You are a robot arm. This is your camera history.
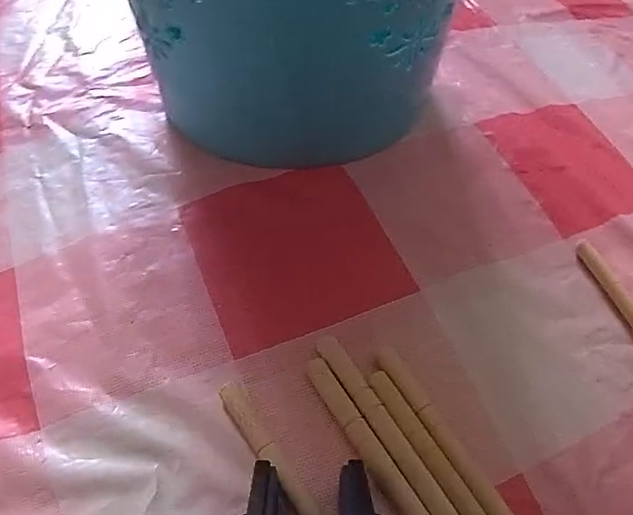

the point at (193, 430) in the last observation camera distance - 13.1 centimeters
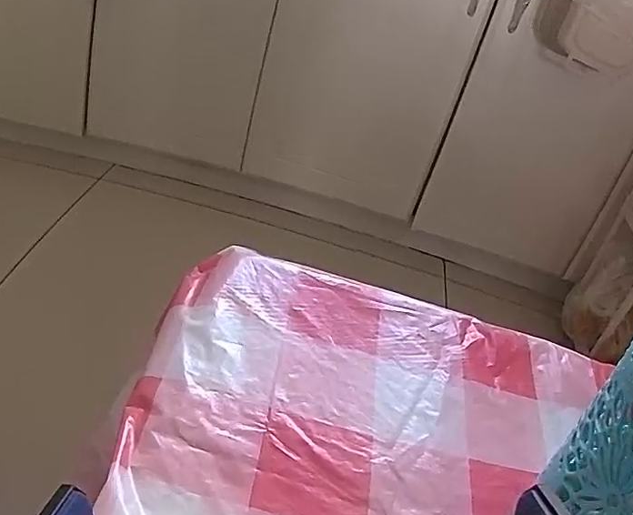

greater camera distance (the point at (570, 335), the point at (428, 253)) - the point at (428, 253)
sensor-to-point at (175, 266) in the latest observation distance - 100.8 centimeters
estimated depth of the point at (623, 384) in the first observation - 14.1 centimeters
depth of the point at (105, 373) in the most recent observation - 78.2 centimeters
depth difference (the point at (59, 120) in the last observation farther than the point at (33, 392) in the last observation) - 44.1 centimeters
